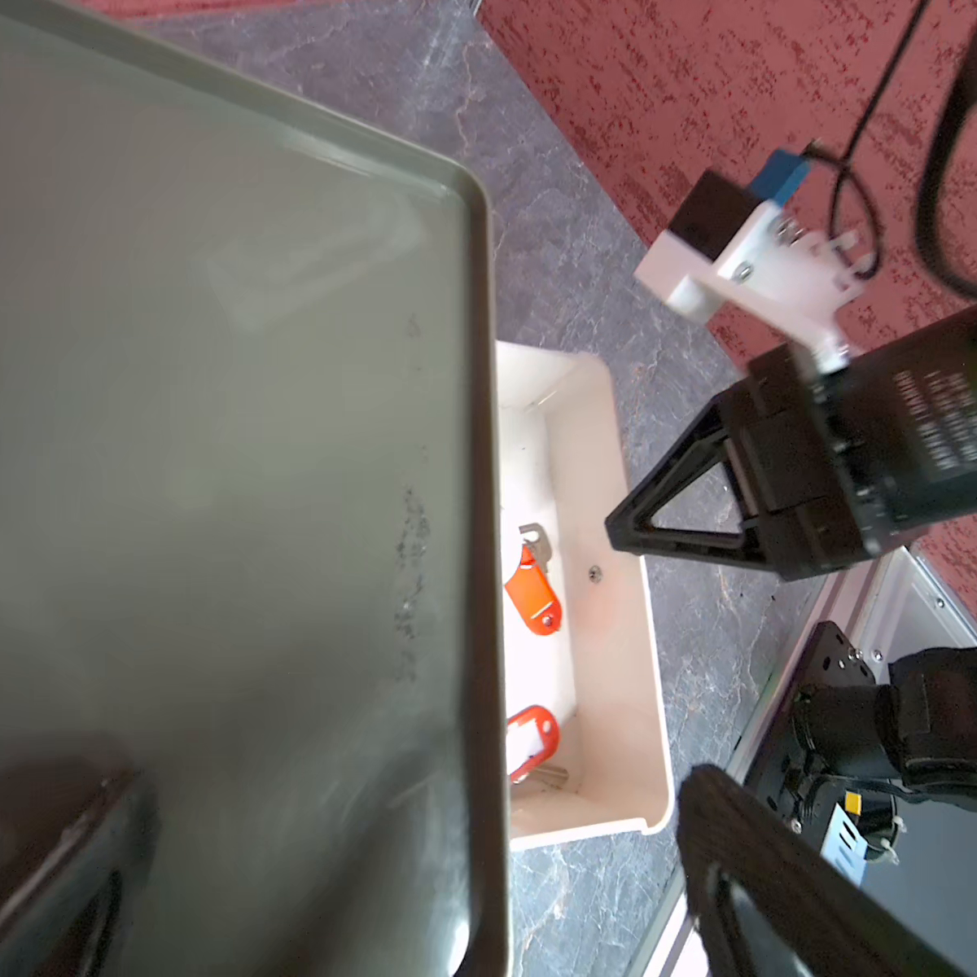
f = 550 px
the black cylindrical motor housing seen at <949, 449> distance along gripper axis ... 8.2 cm.
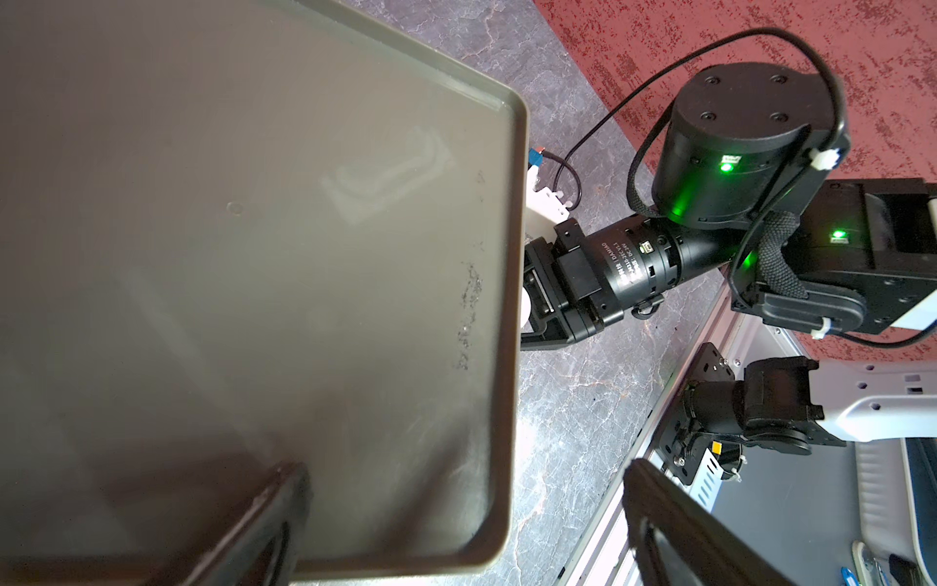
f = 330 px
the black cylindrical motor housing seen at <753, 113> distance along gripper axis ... 11.2 cm.
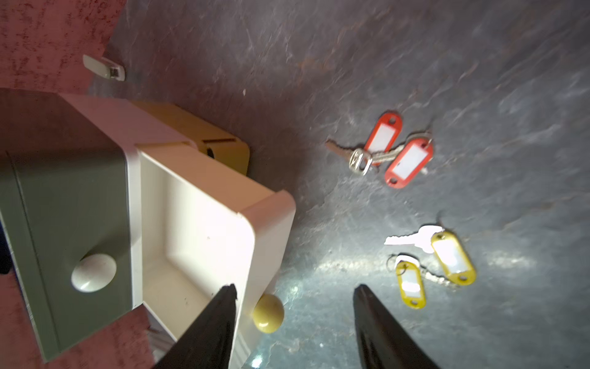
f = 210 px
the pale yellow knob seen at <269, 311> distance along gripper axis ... 5.3 cm.
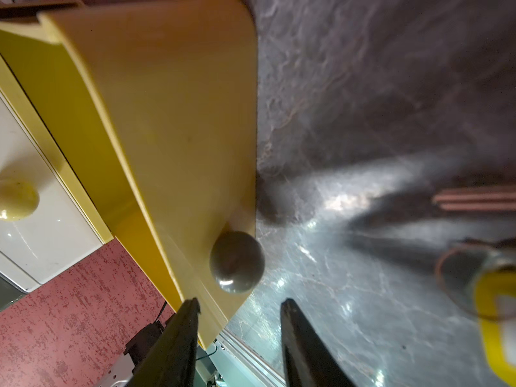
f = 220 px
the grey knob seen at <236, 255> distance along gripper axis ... 1.6 cm.
